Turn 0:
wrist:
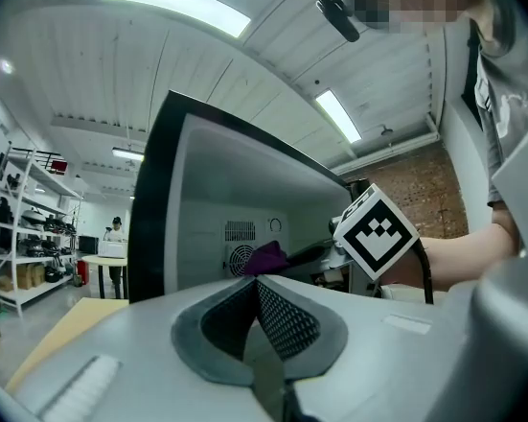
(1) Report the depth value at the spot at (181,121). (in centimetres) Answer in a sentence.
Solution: That's 9.2 centimetres.
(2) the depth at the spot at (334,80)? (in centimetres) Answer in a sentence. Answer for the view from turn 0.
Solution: It's about 128.1 centimetres away.
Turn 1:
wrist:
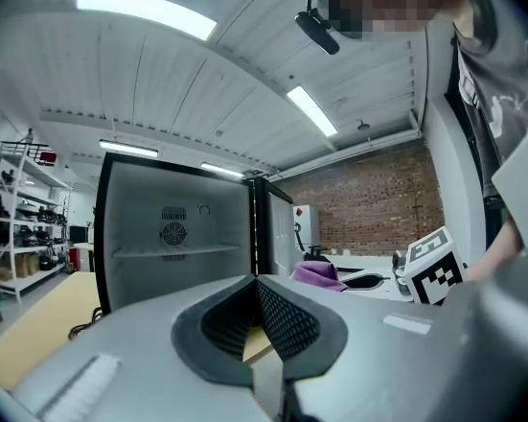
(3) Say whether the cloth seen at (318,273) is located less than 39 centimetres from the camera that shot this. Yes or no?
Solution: yes
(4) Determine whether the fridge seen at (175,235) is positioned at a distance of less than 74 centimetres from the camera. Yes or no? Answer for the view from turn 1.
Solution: yes
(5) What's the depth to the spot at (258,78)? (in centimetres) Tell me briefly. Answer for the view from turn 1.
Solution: Roughly 126.4 centimetres from the viewpoint.
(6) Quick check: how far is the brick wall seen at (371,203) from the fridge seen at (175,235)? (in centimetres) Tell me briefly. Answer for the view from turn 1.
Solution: 336.0 centimetres or so.
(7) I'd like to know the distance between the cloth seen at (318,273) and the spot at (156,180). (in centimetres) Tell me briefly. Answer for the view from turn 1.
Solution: roughly 41.9 centimetres
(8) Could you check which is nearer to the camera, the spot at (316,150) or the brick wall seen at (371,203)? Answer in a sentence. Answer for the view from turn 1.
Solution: The brick wall seen at (371,203) sits closer.
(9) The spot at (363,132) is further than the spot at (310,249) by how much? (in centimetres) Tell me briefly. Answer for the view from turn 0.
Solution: Estimated 194.2 centimetres.
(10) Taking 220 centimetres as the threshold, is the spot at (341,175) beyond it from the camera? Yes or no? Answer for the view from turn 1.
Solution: yes
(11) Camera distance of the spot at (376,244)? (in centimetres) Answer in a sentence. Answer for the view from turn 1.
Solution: The camera is 253.9 centimetres from the spot at (376,244).
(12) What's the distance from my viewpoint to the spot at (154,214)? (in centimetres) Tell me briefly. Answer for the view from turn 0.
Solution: About 7.5 centimetres.
